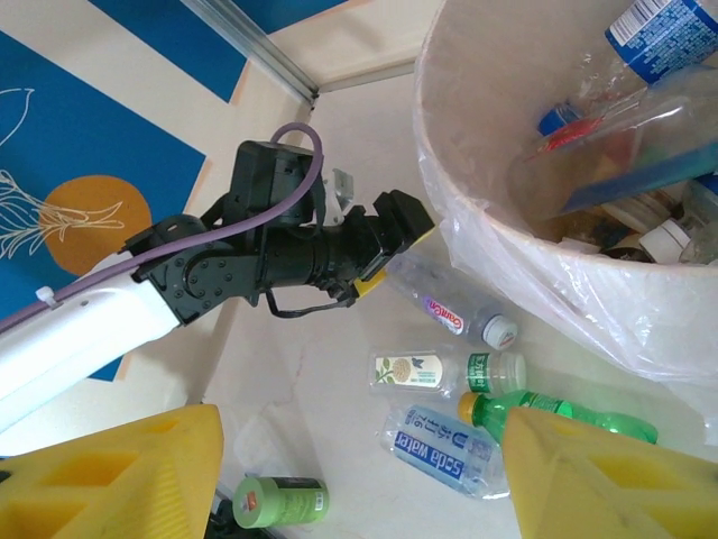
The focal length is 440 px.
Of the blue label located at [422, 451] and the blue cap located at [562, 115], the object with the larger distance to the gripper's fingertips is the blue label.
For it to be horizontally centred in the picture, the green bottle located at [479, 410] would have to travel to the left.
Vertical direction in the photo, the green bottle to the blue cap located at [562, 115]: up.
